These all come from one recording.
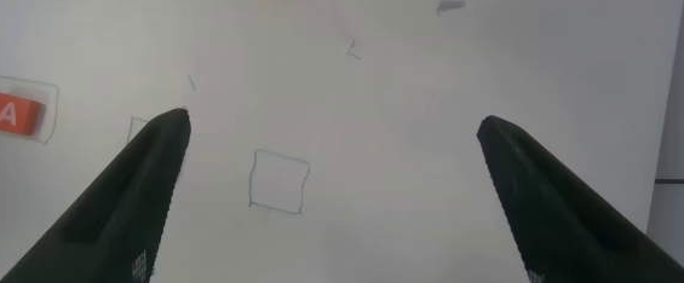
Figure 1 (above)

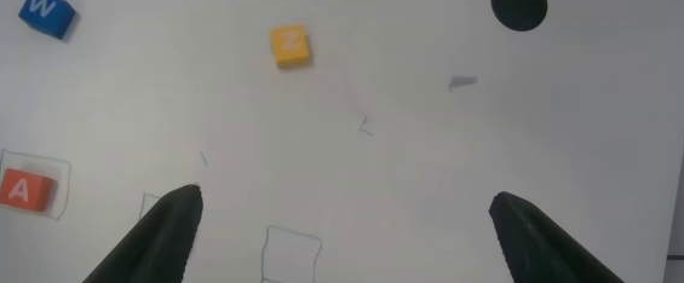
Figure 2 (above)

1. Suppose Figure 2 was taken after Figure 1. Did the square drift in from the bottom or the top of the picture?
The top
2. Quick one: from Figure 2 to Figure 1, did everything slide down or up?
Up
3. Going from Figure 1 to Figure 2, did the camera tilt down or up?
Up
